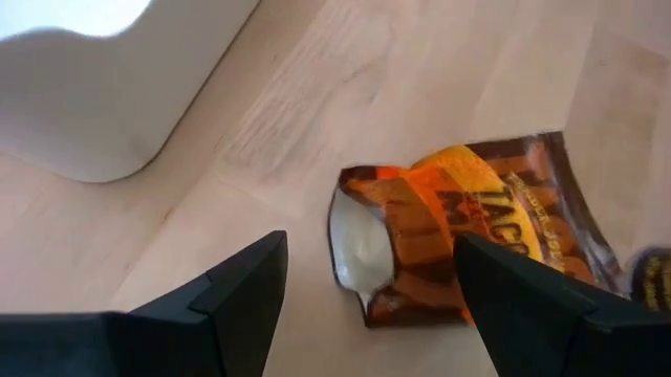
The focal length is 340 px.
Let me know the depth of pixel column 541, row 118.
17.5 centimeters.
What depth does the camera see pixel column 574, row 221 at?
15.7 centimeters.
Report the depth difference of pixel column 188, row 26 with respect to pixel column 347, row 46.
-5.7 centimeters.
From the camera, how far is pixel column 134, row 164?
13.1 centimeters.
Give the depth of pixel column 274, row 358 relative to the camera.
12.4 centimeters.
